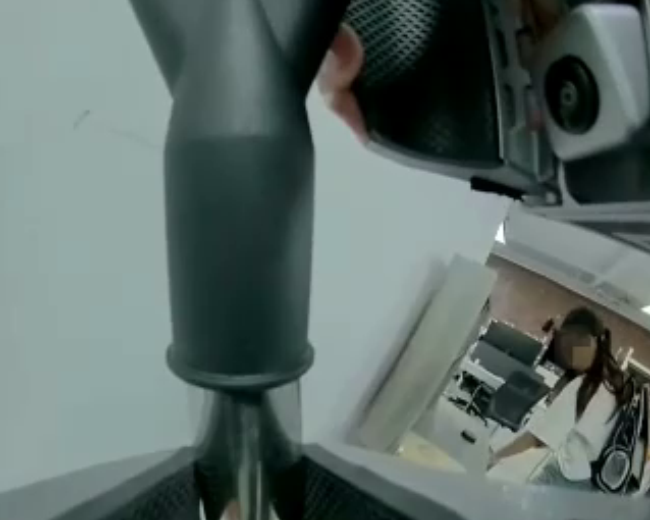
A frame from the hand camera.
What distance separates the point at [457, 123] from the camera?

10.2 cm

Tell me the distance from the viewpoint to the point at [198, 19].

6.9 cm

Is the point at [298, 127] set back farther from the camera than the point at [520, 357]? Reply YES or NO.

NO

